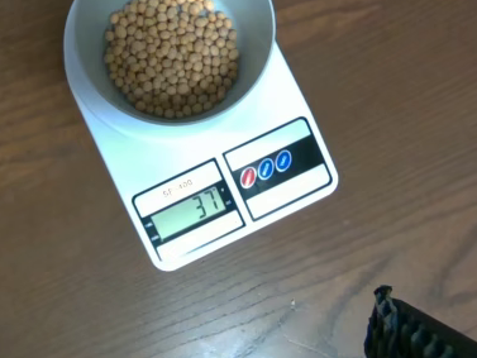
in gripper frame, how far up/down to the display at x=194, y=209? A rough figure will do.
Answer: down: 0.08 meters
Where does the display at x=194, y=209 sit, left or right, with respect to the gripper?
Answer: right
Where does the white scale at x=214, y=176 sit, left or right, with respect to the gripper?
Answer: right
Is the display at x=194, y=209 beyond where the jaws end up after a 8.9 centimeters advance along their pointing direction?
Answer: yes
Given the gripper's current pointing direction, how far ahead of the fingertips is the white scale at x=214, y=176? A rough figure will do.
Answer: 0.20 meters
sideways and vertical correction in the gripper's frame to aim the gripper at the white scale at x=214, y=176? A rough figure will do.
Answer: right: 0.03 meters and down: 0.06 meters
